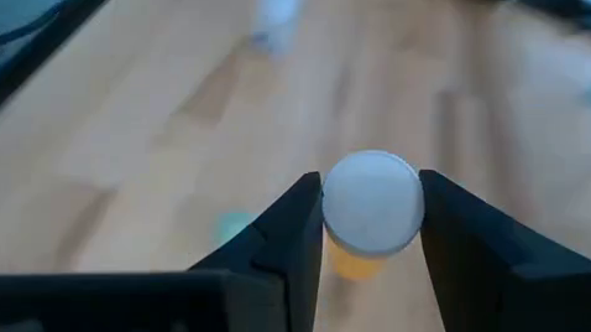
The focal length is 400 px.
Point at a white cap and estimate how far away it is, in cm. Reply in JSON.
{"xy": [372, 201], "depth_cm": 9.5}
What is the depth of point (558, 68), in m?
0.495
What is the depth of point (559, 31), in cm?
55.2
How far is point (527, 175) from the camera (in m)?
0.370
